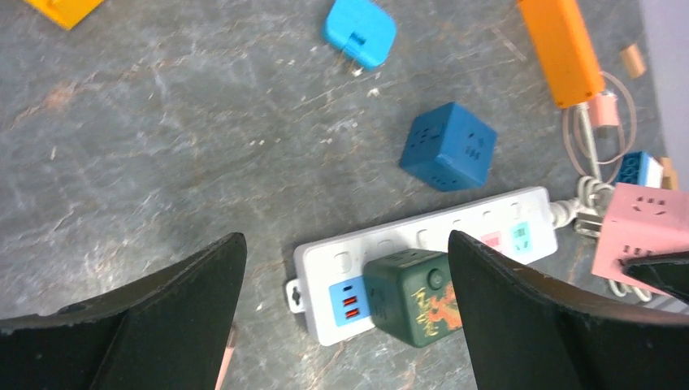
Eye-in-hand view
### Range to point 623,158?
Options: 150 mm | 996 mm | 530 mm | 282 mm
530 mm

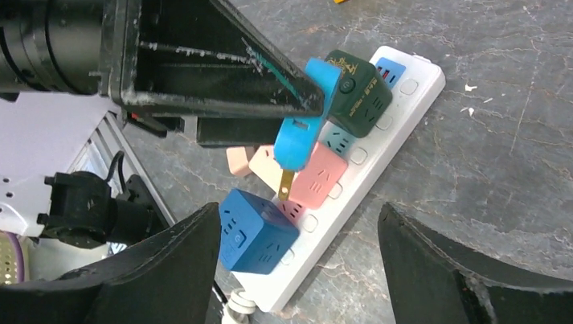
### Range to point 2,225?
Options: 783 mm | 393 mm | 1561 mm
393 mm

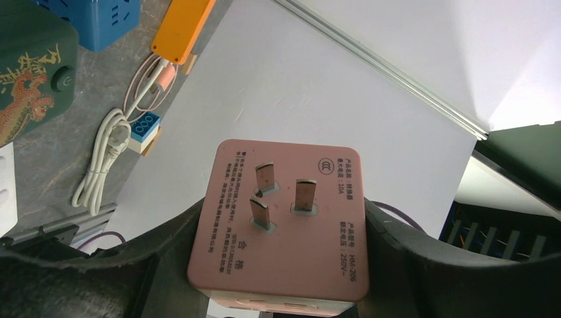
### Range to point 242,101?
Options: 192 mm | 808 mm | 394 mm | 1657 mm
808 mm

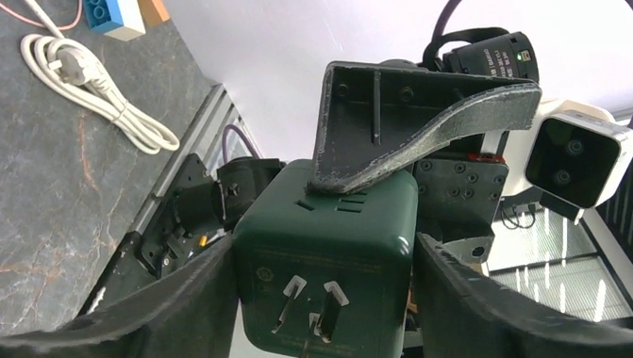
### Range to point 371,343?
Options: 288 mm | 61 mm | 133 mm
133 mm

